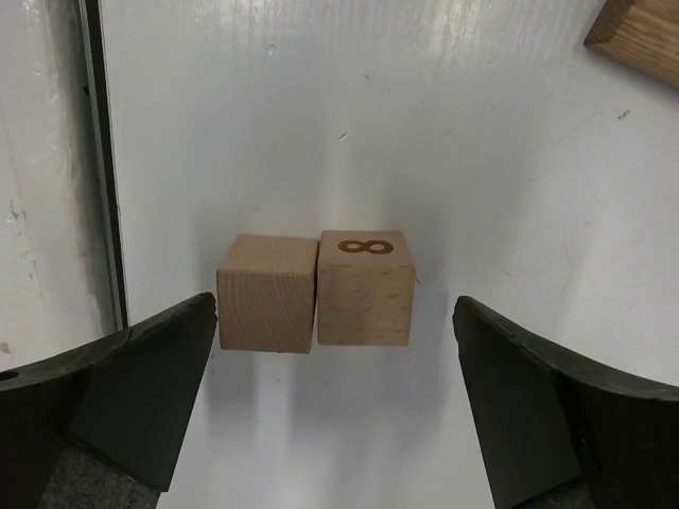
Question: From the camera's viewpoint, on which side of the figure eight is the cuboid not located: left or right?
1. right 2. left
Answer: 2. left

Question: Which side of the figure eight, left or right as the camera sees it, would you poke so that it slides farther from the cuboid?
1. left 2. right
Answer: 2. right

Question: Tearing strips off a print of this image starting at its bottom, which of the cuboid or the figure eight is torn away first?
1. the cuboid 2. the figure eight
Answer: 2. the figure eight

